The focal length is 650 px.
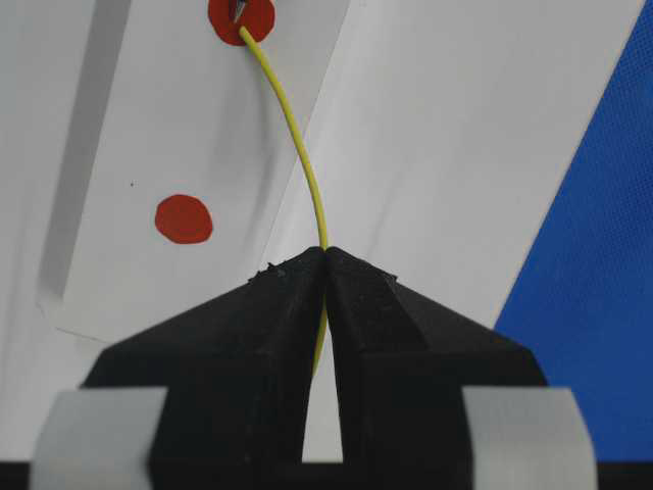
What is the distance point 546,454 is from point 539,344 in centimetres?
20.0

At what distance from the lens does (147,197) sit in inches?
7.43

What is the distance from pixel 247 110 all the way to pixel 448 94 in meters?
0.068

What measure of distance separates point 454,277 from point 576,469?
17.1 cm

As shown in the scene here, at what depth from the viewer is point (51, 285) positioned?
8.57 inches

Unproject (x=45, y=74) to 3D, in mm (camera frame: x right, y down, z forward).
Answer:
(-81, -50, 195)

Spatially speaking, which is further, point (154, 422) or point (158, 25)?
point (158, 25)

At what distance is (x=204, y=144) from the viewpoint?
0.603 feet

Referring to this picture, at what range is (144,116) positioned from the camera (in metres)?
0.179

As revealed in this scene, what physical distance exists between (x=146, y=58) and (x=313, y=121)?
0.179 feet

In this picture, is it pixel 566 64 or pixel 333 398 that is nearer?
pixel 566 64

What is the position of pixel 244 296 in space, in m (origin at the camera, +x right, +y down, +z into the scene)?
(-0.011, 0.009, 0.106)

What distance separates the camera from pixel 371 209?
0.220 metres

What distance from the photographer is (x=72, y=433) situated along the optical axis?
6.3cm

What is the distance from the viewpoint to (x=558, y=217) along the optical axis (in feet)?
0.762

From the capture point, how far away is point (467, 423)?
0.065 metres
